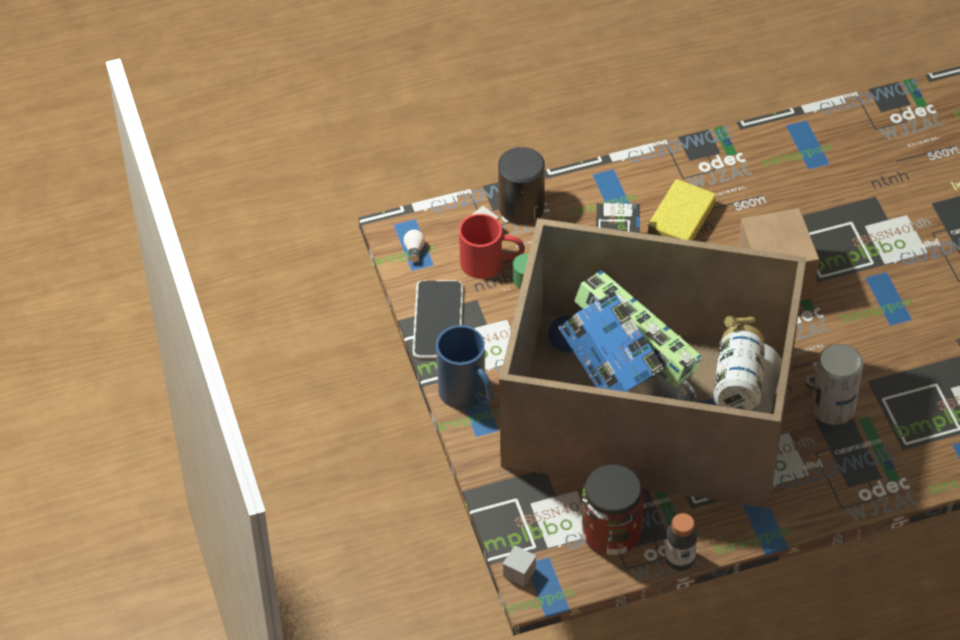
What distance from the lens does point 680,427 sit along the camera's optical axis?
12.331 ft

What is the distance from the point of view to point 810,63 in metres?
5.355

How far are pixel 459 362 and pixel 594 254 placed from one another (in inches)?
10.46

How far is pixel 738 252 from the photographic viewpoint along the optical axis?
3886mm

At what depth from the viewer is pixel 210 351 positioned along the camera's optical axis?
348.2 cm

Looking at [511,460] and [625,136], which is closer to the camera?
[511,460]

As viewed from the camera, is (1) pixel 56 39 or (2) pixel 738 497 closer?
(2) pixel 738 497

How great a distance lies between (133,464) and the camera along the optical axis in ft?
15.683

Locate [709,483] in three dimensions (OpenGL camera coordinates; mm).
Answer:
(334, -238, -3854)

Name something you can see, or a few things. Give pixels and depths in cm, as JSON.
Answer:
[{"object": "box", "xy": [610, 345], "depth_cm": 378.5}]

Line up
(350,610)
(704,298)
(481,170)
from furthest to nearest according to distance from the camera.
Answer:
(481,170), (350,610), (704,298)

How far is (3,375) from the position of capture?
193.15 inches

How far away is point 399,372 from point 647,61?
3.010 feet

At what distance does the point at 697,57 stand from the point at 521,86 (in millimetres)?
365

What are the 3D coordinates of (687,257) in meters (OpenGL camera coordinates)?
(0.307, 0.092, -3.917)

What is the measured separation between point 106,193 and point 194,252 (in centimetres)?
23.6

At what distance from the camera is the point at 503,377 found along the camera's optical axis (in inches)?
147.78

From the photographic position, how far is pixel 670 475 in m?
3.858
